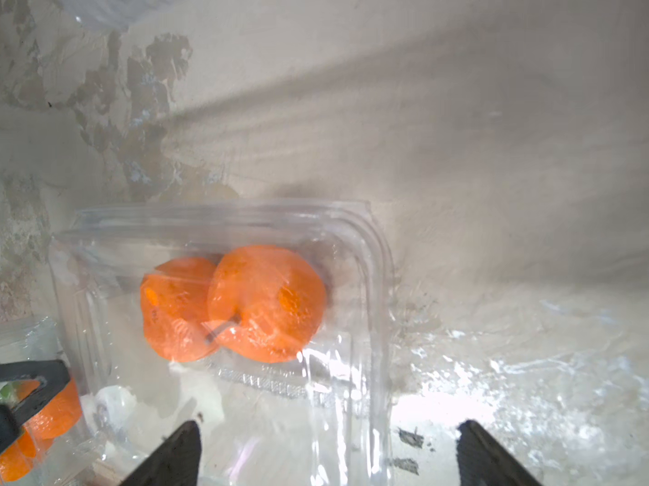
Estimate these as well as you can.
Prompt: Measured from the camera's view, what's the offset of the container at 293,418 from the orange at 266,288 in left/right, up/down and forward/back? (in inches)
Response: right by 0.2, then down by 3.3, then forward by 2.2

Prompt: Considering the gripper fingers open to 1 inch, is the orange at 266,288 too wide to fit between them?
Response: Yes.

